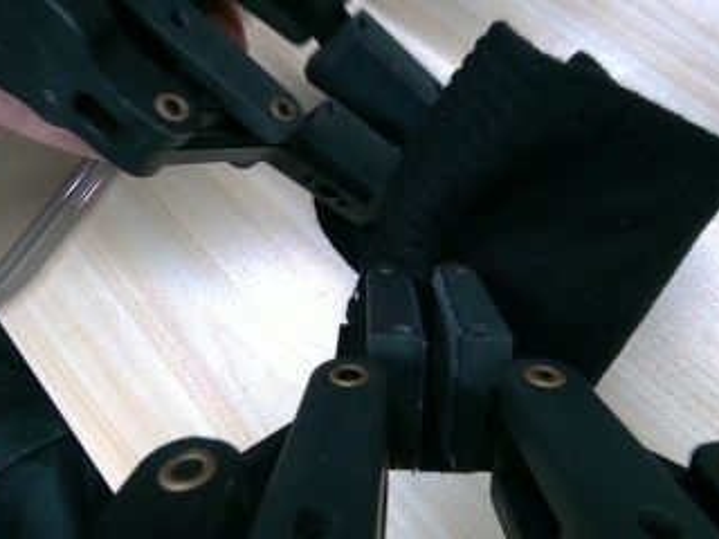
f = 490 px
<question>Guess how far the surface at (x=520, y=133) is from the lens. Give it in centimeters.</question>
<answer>7.5</answer>
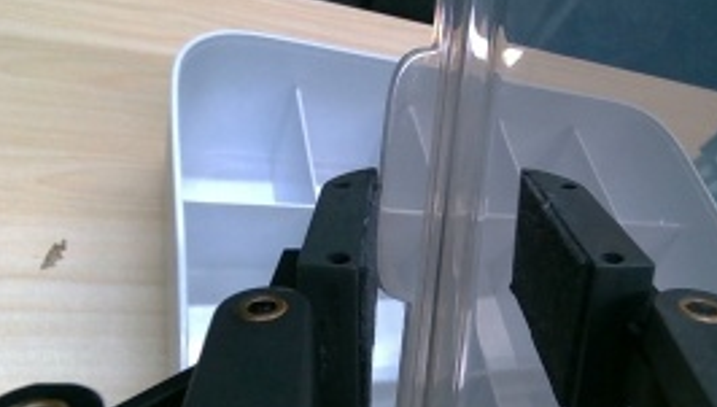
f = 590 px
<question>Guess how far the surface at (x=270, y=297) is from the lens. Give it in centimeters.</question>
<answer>7.6</answer>
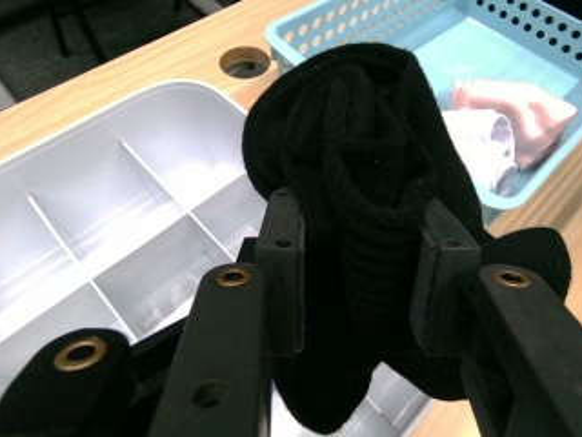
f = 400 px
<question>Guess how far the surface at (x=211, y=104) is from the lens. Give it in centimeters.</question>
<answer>26.2</answer>
